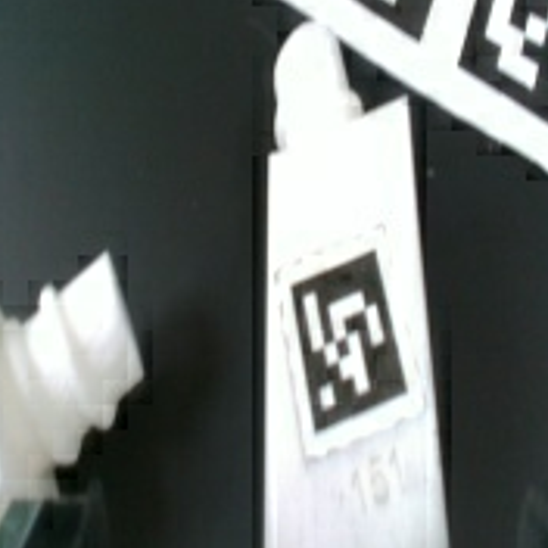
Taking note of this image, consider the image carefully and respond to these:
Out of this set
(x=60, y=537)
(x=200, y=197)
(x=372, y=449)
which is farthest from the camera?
(x=200, y=197)

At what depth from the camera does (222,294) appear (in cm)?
14.6

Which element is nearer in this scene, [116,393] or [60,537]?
[60,537]

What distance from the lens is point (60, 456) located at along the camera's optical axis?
0.388ft

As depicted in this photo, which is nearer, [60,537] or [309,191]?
[60,537]

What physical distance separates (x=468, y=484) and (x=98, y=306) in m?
0.096

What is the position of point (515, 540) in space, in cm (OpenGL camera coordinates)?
(6.1, -3.8, -12.3)

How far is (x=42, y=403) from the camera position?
0.113 meters

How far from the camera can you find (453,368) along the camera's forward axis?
0.447 ft

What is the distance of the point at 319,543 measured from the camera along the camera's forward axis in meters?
0.093

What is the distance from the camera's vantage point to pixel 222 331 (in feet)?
0.468

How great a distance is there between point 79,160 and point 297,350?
0.309 ft

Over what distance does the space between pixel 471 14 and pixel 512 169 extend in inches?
1.49

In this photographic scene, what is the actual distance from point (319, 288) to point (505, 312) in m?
0.065

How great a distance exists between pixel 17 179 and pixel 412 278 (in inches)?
4.98

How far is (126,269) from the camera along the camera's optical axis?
5.90 inches

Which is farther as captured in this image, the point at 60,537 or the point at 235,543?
the point at 235,543

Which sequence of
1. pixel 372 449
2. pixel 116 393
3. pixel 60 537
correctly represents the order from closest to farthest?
1. pixel 60 537
2. pixel 372 449
3. pixel 116 393

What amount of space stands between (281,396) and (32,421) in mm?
57

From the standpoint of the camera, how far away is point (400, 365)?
0.102 meters

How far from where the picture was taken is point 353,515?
0.309 ft

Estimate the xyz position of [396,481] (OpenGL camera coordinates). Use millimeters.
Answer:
(24, -23, -95)

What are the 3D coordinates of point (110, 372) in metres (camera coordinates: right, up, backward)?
(-0.039, -0.013, -0.118)
